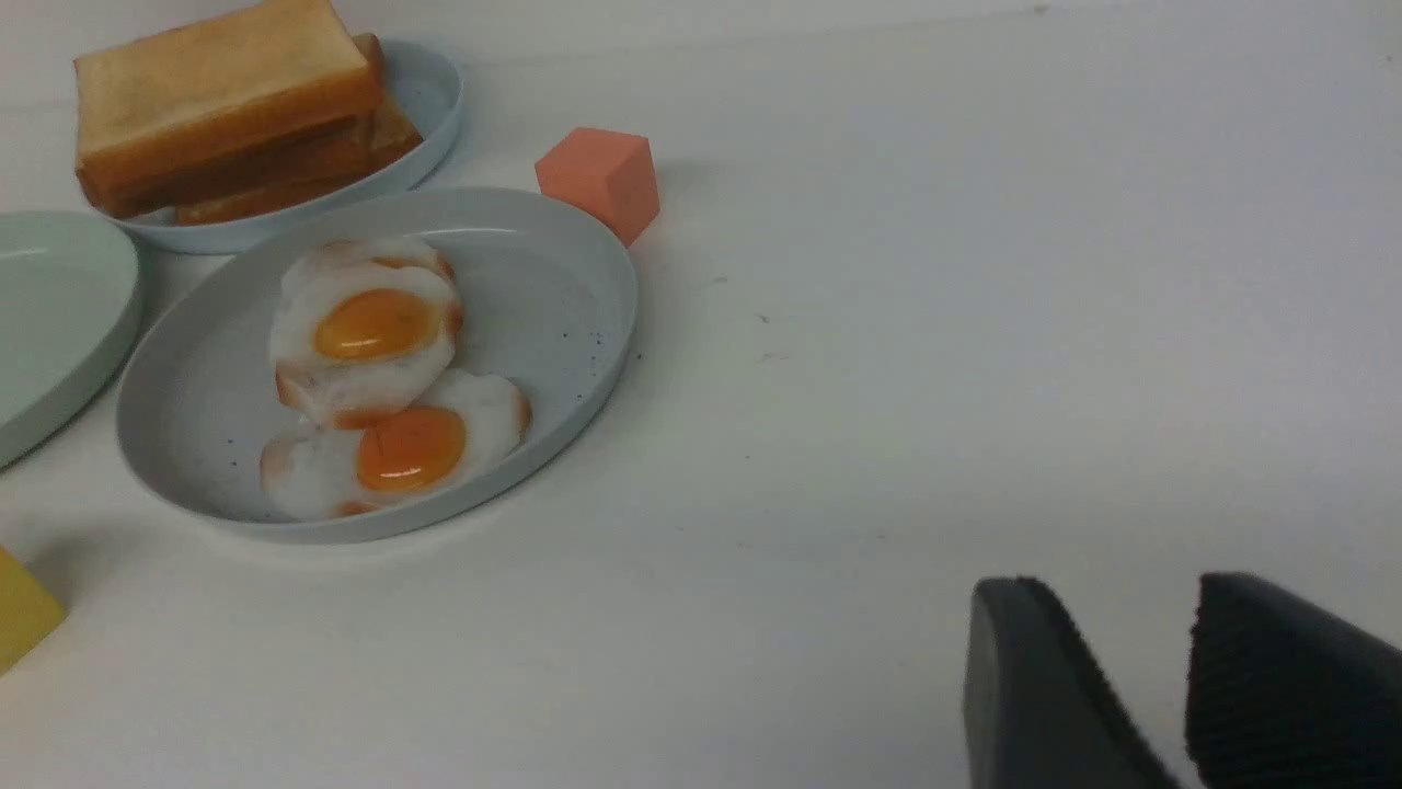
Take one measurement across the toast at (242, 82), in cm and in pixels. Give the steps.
Physical size ≈ 12.4 cm
Edge pixels: (78, 133), (357, 48)
Size in the image = √((357 - 78)² + (133 - 48)²) = 292 px
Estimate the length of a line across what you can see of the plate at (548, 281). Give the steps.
Physical size ≈ 18.6 cm
Edge pixels: (123, 453), (636, 282)
Size in the image = √((636 - 123)² + (453 - 282)²) = 541 px
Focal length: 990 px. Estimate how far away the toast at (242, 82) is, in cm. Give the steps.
Depth = focal length · physical size / size in the image = 990 · 12.4 / 292 = 42.0 cm
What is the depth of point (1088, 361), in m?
0.337
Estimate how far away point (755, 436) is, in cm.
33.1
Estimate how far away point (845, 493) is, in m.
0.309
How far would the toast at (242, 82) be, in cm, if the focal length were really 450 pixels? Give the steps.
Depth = focal length · physical size / size in the image = 450 · 12.4 / 292 = 19.1 cm
